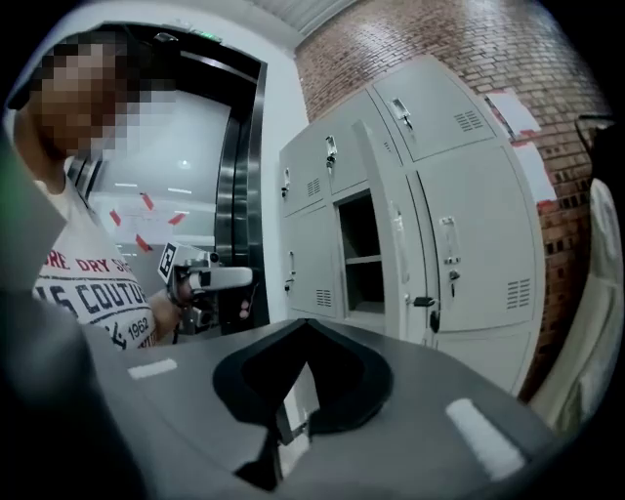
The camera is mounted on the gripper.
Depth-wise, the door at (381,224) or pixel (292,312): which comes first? door at (381,224)
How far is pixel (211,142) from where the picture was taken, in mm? 723
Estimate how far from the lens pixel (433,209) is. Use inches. 11.9
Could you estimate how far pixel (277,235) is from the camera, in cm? 75.3
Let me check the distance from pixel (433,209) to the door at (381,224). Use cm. 25.8
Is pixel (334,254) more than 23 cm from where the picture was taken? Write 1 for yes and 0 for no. 1
